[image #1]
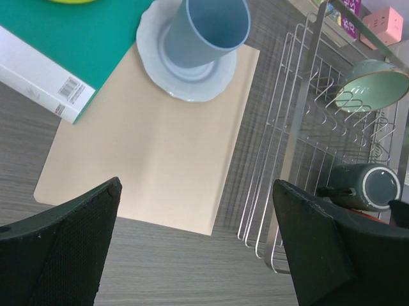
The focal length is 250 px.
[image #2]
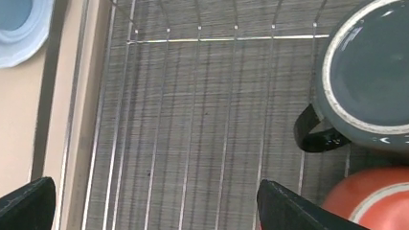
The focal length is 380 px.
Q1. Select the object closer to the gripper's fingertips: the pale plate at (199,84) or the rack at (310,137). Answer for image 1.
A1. The pale plate

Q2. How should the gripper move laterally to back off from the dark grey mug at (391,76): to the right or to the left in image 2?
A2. Left

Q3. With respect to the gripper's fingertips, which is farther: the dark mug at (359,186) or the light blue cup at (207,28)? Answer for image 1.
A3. The dark mug

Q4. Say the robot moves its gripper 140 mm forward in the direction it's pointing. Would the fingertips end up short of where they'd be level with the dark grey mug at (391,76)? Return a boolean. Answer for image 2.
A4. False

